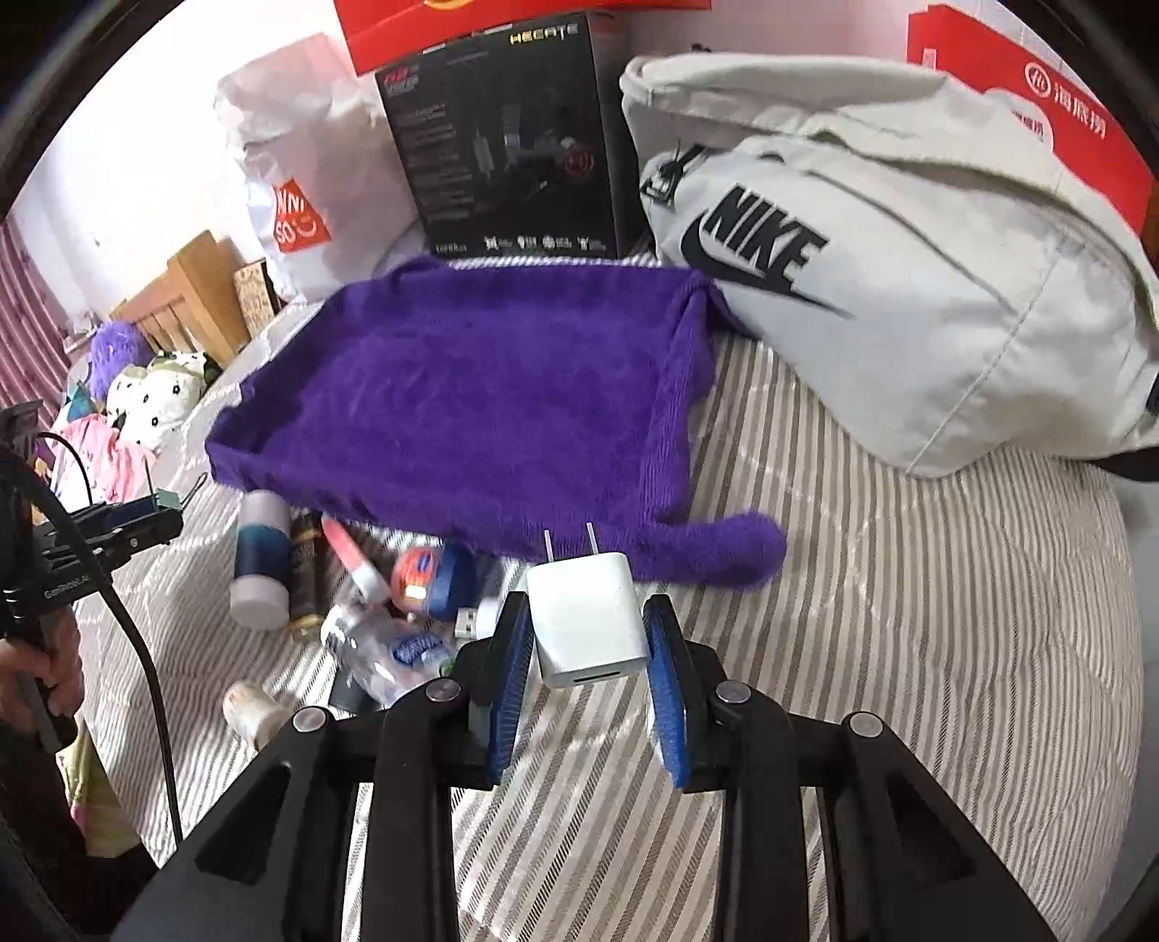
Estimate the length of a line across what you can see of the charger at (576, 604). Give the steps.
Real span ≈ 2.5 cm
Edges: (532, 613), (634, 594)
Apparent span = sqrt((634 - 532)^2 + (613 - 594)^2) = 104 px
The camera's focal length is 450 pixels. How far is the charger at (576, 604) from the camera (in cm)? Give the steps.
Distance from the camera = focal length * real span / apparent span = 450 * 2.5 / 104 = 10.8 cm
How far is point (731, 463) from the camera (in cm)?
22.0
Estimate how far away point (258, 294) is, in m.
0.631
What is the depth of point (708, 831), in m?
0.126
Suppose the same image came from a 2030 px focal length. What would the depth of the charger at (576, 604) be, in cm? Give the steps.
Distance from the camera = focal length * real span / apparent span = 2030 * 2.5 / 104 = 48.8 cm
